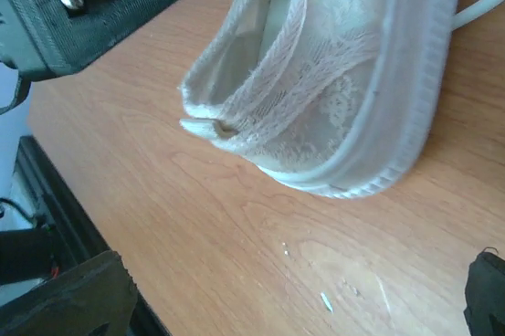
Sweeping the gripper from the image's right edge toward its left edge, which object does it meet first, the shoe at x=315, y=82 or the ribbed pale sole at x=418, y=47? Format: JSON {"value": "the ribbed pale sole"}
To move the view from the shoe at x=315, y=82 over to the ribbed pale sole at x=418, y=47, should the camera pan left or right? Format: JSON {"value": "right"}
